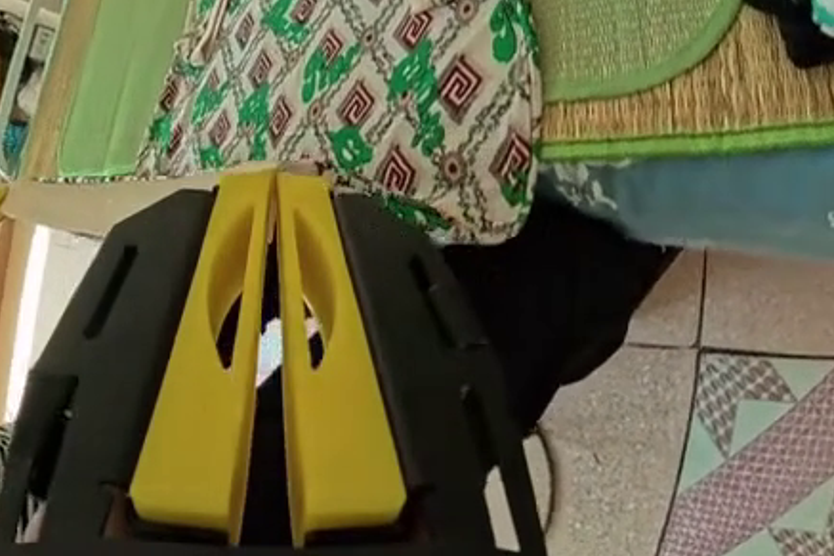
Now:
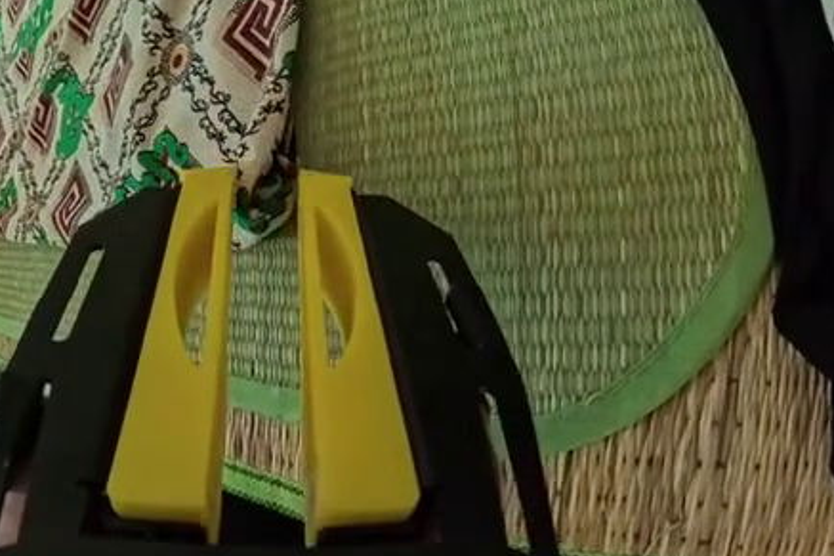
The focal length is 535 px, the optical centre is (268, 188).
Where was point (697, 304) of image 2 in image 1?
[712, 20]
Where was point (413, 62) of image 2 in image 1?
out of view
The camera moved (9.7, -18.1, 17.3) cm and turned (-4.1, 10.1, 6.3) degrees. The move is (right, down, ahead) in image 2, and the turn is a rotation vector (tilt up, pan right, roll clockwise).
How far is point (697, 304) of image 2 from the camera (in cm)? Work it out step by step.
Match in image 1: (712, 20)
Lens distortion: too large to triangulate
Estimated depth ≈ 11.5 cm
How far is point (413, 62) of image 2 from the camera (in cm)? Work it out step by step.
Match in image 1: out of view, so can't triangulate
Estimated depth ≈ 18.2 cm
